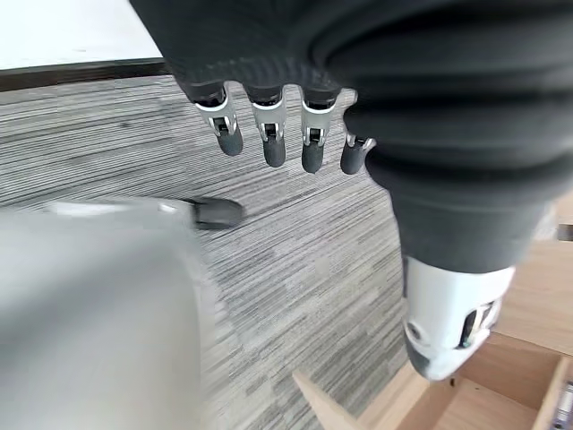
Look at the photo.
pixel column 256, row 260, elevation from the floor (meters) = 0.00
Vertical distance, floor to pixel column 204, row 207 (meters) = 0.03
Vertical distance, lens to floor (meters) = 0.60
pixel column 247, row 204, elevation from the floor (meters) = 0.00
